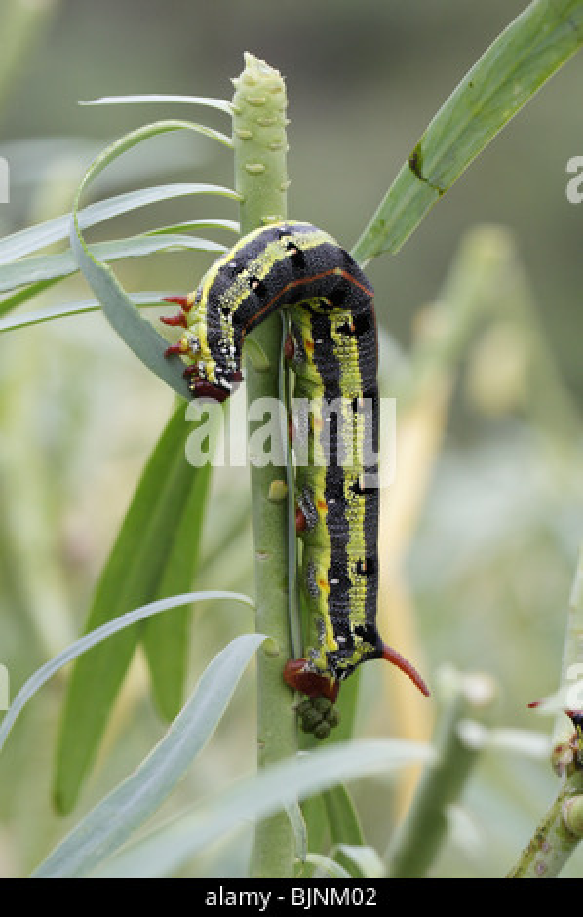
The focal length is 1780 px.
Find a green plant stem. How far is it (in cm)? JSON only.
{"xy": [262, 383], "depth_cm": 21.5}
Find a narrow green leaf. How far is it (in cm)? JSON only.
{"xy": [129, 592], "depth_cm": 23.7}
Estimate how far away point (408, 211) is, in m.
0.215
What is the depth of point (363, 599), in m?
0.246
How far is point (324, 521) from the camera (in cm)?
24.3
